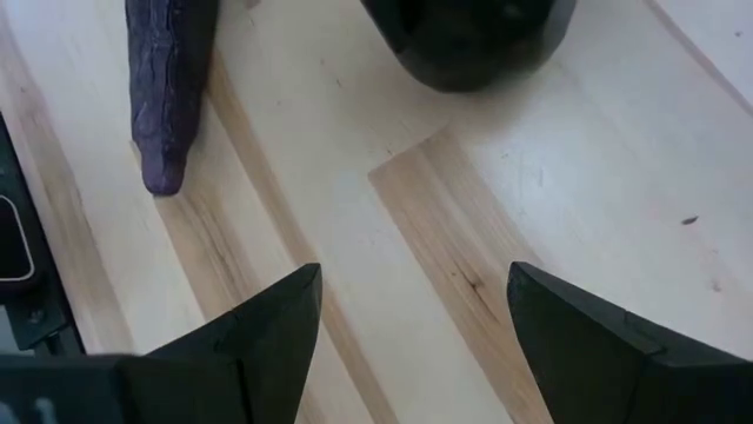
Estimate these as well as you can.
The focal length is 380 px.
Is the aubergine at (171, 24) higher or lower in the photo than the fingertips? The aubergine at (171, 24) is higher in the photo.
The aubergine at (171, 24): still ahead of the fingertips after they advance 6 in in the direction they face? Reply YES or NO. NO
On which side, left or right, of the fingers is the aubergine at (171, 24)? Relative to my fingers, the aubergine at (171, 24) is on my left.
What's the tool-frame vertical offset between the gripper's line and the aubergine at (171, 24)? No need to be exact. The vertical component of the aubergine at (171, 24)'s offset from the gripper axis, in the wrist image, is 3 in up.
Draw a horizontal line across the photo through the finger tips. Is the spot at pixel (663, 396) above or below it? In the photo, the spot at pixel (663, 396) is below the finger tips.
